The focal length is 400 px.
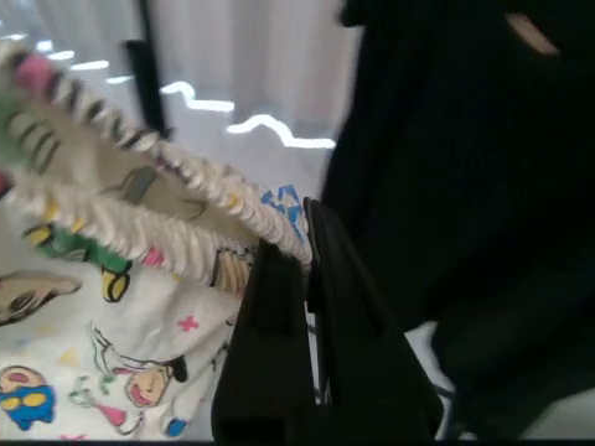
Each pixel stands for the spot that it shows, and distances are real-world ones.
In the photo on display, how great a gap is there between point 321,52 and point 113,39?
767 mm

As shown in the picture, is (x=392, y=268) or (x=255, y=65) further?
(x=255, y=65)

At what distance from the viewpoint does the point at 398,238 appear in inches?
17.60

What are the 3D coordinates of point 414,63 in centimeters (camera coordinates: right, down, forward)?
(11.0, -15.2, 38.8)

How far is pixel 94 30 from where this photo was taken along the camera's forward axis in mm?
1362

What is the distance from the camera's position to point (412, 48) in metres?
0.386

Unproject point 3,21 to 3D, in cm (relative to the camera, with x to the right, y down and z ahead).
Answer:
(-114.5, -78.5, 145.0)

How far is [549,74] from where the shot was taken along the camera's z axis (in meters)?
0.267

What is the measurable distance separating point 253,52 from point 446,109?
3.448 ft

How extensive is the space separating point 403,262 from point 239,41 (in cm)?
104.9

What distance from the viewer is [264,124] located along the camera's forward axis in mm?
1423

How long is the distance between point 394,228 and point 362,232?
7.8 centimetres

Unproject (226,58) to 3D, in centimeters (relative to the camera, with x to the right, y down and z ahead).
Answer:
(-24.0, -54.8, 131.4)

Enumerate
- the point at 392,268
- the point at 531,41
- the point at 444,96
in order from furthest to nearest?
the point at 392,268 → the point at 444,96 → the point at 531,41

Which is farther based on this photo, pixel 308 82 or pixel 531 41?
pixel 308 82

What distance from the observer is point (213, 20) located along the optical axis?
1.223 m

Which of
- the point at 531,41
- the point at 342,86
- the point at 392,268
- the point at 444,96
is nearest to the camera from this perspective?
the point at 531,41

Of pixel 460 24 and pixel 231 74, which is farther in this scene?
pixel 231 74

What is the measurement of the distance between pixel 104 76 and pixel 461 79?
1479 mm

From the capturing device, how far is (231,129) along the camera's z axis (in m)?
1.395

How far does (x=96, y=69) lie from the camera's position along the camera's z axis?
1463 millimetres

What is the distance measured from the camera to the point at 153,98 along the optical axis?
540 mm

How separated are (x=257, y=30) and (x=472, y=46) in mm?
1035
